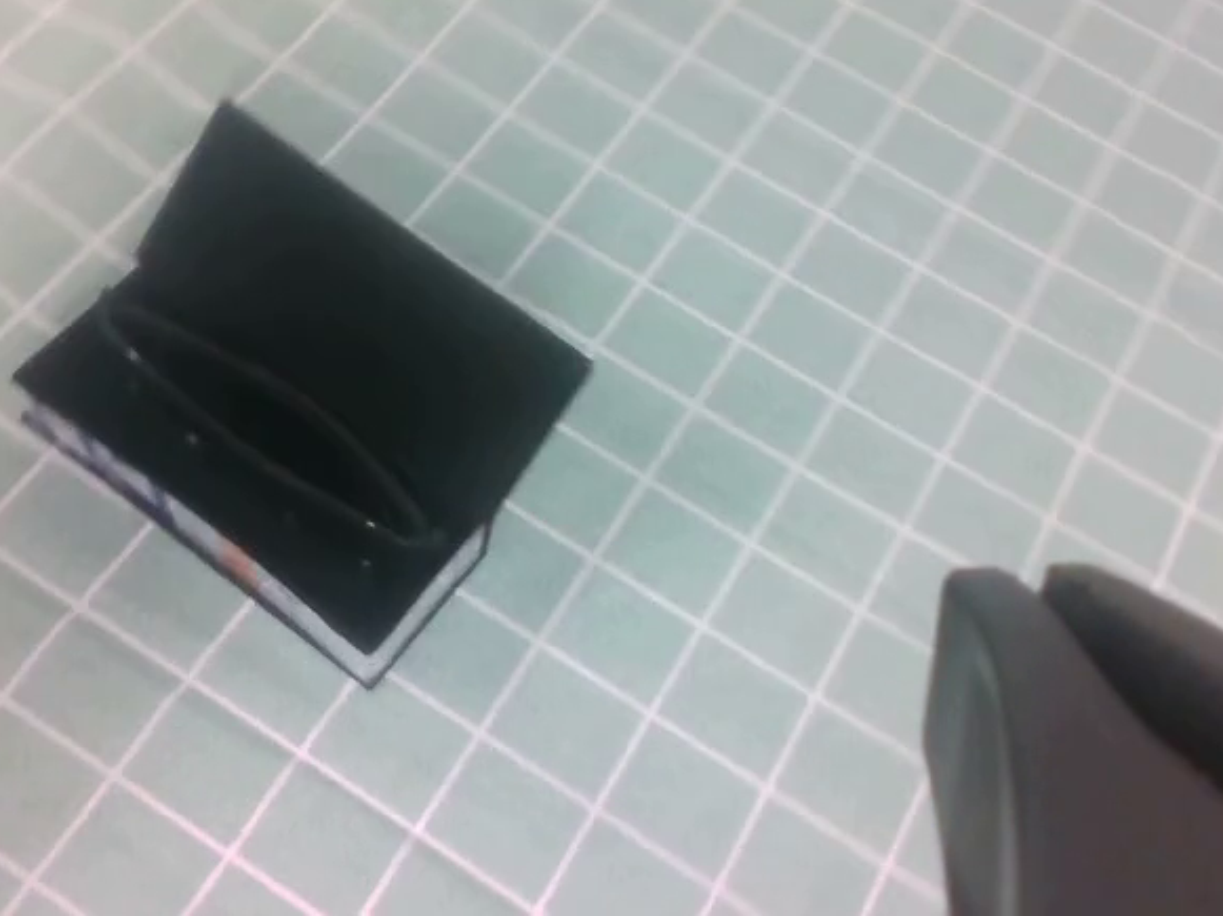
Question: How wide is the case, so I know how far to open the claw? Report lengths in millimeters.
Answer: 164 mm

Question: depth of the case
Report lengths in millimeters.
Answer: 442 mm

